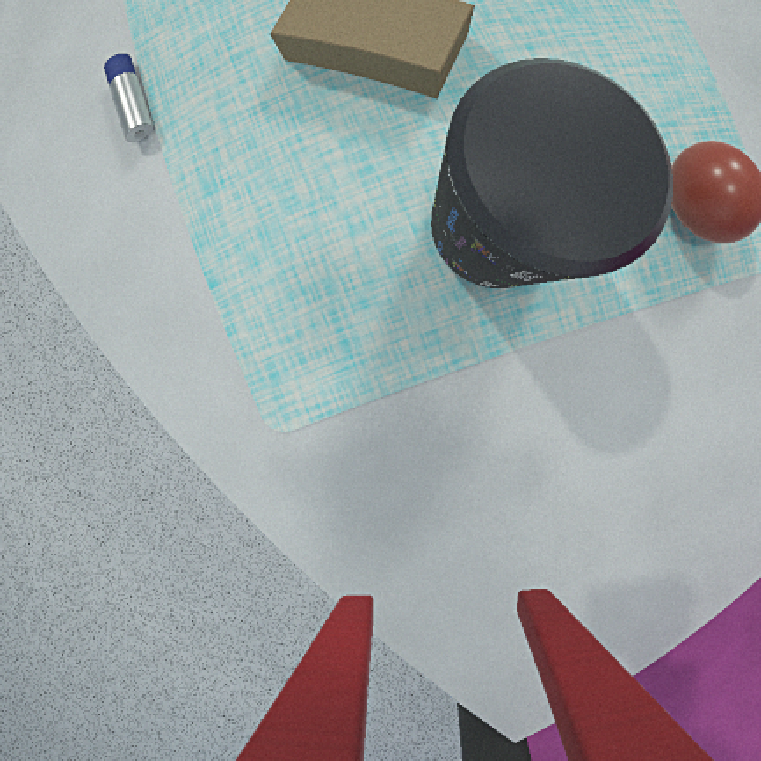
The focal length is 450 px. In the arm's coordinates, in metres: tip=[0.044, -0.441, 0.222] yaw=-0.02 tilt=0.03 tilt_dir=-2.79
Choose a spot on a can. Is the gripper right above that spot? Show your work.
Can: pixel (549, 178)
Where the gripper would land: (427, 423)
Offset right in the image ≈ 0.028 m
Offset up in the image ≈ 0.099 m
Image right, in the arm's axes = (cos(yaw), sin(yaw)) = (cos(-0.02), sin(-0.02)) = (1.000, -0.020)
Image up, in the arm's axes = (-sin(yaw), cos(yaw)) = (0.020, 1.000)
Move = offset right × image right + offset up × image up = 0.028 × (1.000, -0.020) + 0.099 × (0.020, 1.000) = (0.030, 0.098) m
New position = tip + move = (0.044, -0.441) + (0.030, 0.098) = (0.074, -0.343) m
Length of the move = √(0.030² + 0.098²) = 0.102 m
Lined up (within 0.02 m)? 0.102 ≥ 0.02, so no
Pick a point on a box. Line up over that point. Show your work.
Box: pixel (373, 30)
Where the gripper would land: (427, 423)
Offset right in the image ≈ -0.025 m
Offset up in the image ≈ 0.207 m
Image right, in the arm's axes = (cos(yaw), sin(yaw)) = (cos(-0.02), sin(-0.02)) = (1.000, -0.020)
Image up, in the arm's axes = (-sin(yaw), cos(yaw)) = (0.020, 1.000)
Move = offset right × image right + offset up × image up = -0.025 × (1.000, -0.020) + 0.207 × (0.020, 1.000) = (-0.021, 0.207) m
New position = tip + move = (0.044, -0.441) + (-0.021, 0.207) = (0.023, -0.234) m
Length of the move = √((-0.021)² + 0.207²) = 0.208 m
Lined up before the move (within 0.02 m)? 0.208 ≥ 0.02, so no
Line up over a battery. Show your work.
Battery: pixel (127, 97)
Where the gripper would land: (427, 423)
Offset right in the image ≈ -0.169 m
Offset up in the image ≈ 0.203 m
Image right, in the arm's axes = (cos(yaw), sin(yaw)) = (cos(-0.02), sin(-0.02)) = (1.000, -0.020)
Image up, in the arm's axes = (-sin(yaw), cos(yaw)) = (0.020, 1.000)
Move = offset right × image right + offset up × image up = -0.169 × (1.000, -0.020) + 0.203 × (0.020, 1.000) = (-0.165, 0.206) m
New position = tip + move = (0.044, -0.441) + (-0.165, 0.206) = (-0.121, -0.235) m
Length of the move = √((-0.165)² + 0.206²) = 0.264 m
Lined up before the move (within 0.02 m)? 0.264 ≥ 0.02, so no
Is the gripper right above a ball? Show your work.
Ball: pixel (717, 192)
Where the gripper would land: (427, 423)
Offset right in the image ≈ 0.137 m
Offset up in the image ≈ 0.130 m
Image right, in the arm's axes = (cos(yaw), sin(yaw)) = (cos(-0.02), sin(-0.02)) = (1.000, -0.020)
Image up, in the arm's axes = (-sin(yaw), cos(yaw)) = (0.020, 1.000)
Move = offset right × image right + offset up × image up = 0.137 × (1.000, -0.020) + 0.130 × (0.020, 1.000) = (0.140, 0.127) m
New position = tip + move = (0.044, -0.441) + (0.140, 0.127) = (0.184, -0.314) m
Length of the move = √(0.140² + 0.127²) = 0.189 m
Lined up (within 0.02 m)? 0.189 ≥ 0.02, so no
